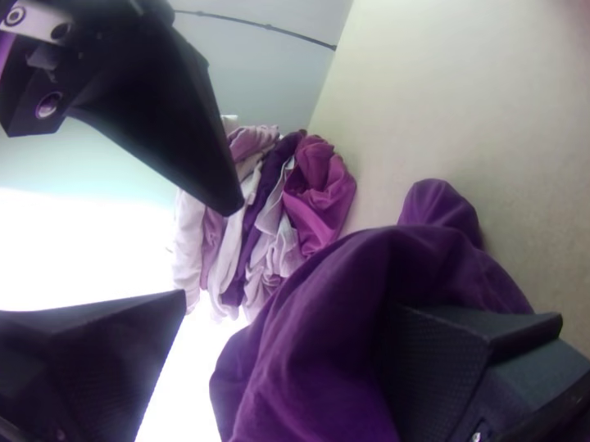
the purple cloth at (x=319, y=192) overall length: 12.4 cm
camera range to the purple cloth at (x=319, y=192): 29.5 cm
